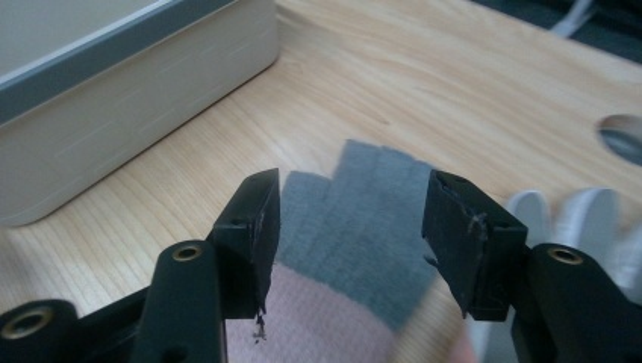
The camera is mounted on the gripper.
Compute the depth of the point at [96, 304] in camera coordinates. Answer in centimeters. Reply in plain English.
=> The point at [96, 304] has a depth from the camera of 18.5 cm.
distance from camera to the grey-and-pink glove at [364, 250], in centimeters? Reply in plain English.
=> Looking through the camera, the grey-and-pink glove at [364, 250] is about 18.5 cm away.
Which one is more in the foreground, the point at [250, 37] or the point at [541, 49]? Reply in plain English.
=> Comparing how far the point at [250, 37] and the point at [541, 49] are from the camera, the nearer is the point at [250, 37].
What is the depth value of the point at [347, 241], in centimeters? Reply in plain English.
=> From where the picture was taken, the point at [347, 241] is about 18.8 cm away.
